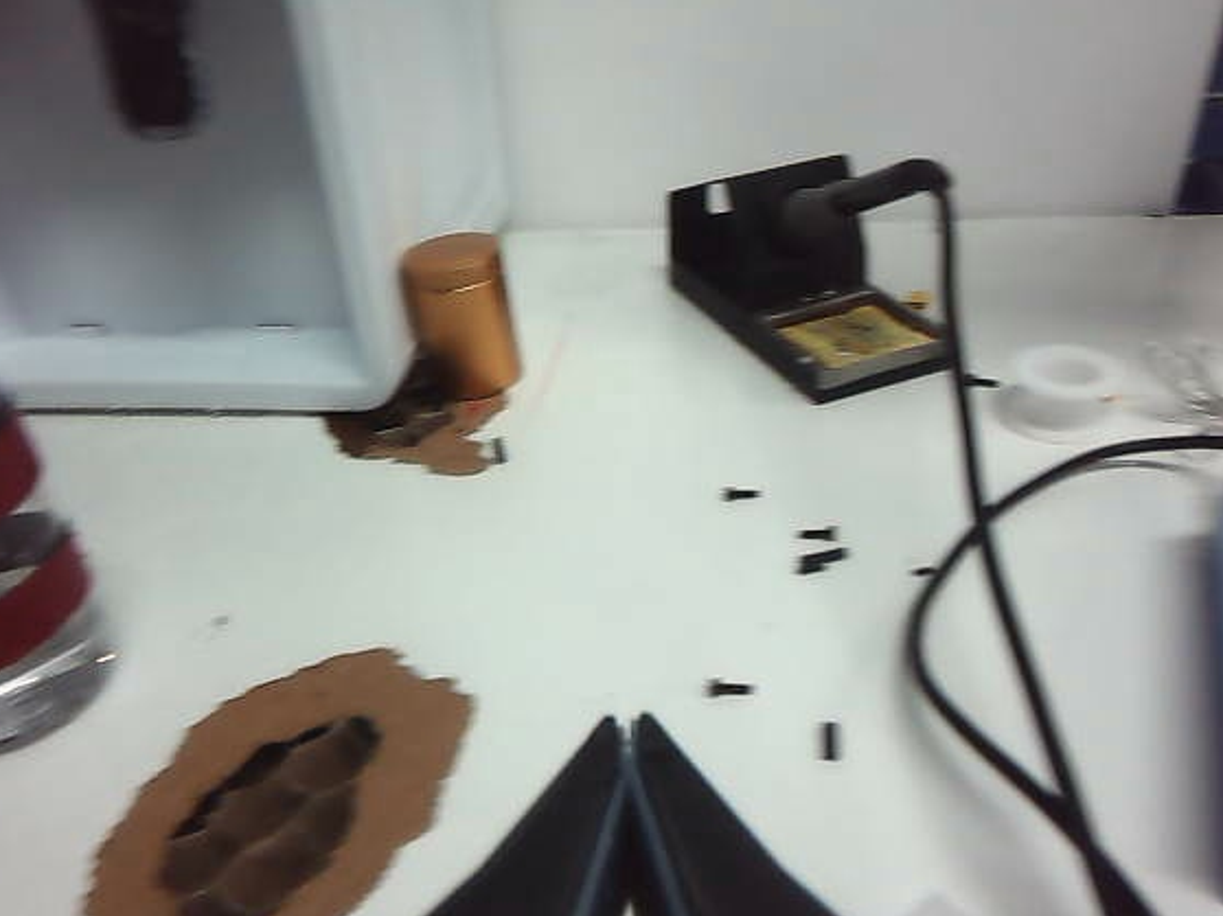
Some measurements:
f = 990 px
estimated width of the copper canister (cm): 4
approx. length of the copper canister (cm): 8
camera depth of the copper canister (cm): 45
